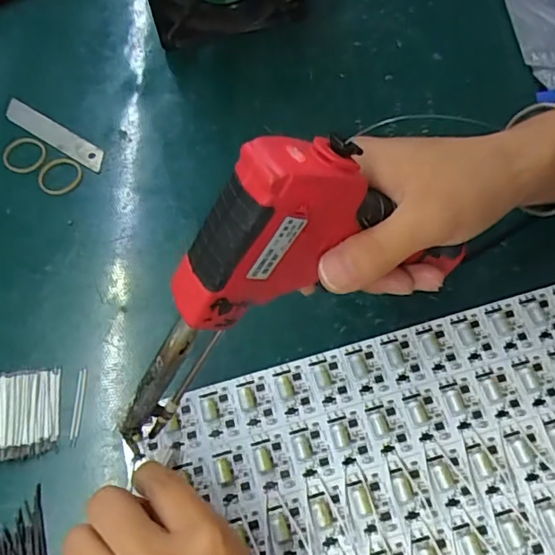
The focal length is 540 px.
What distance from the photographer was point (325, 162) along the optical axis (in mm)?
206

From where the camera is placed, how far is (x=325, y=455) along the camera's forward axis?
30.2cm

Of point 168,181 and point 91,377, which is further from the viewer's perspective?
point 168,181

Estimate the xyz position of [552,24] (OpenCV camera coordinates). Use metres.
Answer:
(0.456, -0.419, 0.902)

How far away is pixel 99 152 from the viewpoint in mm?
398

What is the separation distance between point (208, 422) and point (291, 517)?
0.07m

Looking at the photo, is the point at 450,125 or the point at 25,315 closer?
the point at 25,315

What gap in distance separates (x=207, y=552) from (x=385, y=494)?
0.374 feet

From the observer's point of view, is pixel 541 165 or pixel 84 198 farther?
pixel 84 198

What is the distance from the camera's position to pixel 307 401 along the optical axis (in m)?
0.32

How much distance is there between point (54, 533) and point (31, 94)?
0.32 metres

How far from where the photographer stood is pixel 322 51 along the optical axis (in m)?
0.43

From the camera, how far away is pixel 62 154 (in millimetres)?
397

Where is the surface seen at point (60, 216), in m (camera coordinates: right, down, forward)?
(-0.151, -0.042, 0.376)

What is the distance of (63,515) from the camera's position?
296mm

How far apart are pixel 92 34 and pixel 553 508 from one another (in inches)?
18.40

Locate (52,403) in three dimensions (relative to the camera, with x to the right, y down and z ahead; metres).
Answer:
(-0.132, 0.074, 0.318)

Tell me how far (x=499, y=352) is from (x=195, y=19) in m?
0.34

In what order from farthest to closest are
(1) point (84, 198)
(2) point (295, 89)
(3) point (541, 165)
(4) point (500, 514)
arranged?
(2) point (295, 89) > (1) point (84, 198) > (4) point (500, 514) > (3) point (541, 165)

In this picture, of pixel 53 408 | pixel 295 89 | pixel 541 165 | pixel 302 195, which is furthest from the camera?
pixel 295 89

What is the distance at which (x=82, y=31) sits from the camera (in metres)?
0.45

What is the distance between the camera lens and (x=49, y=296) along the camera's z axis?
1.151ft

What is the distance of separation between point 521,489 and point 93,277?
28.3 cm
